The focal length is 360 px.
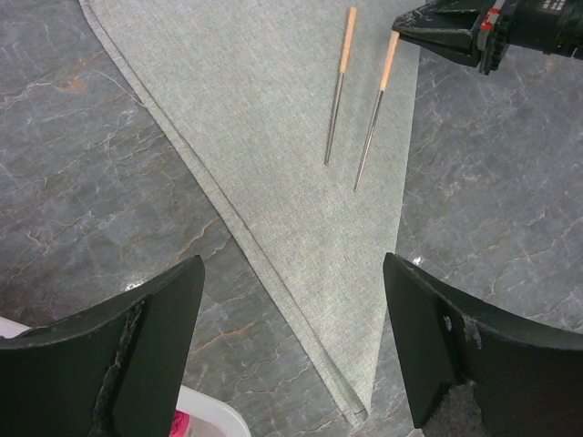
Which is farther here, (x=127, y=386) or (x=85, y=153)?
(x=85, y=153)

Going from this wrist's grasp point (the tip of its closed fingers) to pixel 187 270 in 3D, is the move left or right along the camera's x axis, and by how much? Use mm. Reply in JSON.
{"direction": "left", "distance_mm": 37}

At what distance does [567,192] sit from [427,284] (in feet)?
1.577

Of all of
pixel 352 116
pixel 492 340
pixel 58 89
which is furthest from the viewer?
pixel 352 116

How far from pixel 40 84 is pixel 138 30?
0.098 metres

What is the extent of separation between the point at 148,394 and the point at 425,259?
0.350 meters

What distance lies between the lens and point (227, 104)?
0.349 metres

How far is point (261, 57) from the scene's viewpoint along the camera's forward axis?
0.364m

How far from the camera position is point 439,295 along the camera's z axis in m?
0.098

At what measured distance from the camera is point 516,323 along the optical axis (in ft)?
0.255

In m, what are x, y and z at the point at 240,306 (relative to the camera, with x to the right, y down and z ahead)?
(-0.052, 0.081, 0.333)

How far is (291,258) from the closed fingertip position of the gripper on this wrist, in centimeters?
20.2

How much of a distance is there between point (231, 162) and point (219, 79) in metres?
0.084

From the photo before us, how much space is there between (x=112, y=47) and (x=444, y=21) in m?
0.311

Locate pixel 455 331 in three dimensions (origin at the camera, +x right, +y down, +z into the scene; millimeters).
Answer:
(37, 26, 83)

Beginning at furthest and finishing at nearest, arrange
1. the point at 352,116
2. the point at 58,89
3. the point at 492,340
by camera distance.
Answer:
1. the point at 352,116
2. the point at 58,89
3. the point at 492,340

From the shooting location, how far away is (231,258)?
13.21 inches

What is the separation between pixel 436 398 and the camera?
94 millimetres

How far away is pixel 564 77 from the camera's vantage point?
1.596 ft

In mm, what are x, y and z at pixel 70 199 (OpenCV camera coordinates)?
(-194, -17, 304)

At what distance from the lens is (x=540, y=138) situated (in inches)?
18.18

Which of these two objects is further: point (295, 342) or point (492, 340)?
point (295, 342)

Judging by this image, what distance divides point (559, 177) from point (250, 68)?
41.7cm

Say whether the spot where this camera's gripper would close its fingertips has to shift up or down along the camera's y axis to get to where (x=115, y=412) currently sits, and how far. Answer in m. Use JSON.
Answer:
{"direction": "down", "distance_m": 0.024}

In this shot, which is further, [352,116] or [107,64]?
[352,116]

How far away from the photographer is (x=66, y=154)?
306mm

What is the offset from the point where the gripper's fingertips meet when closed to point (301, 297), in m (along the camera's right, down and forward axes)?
(0.006, 0.057, 0.199)
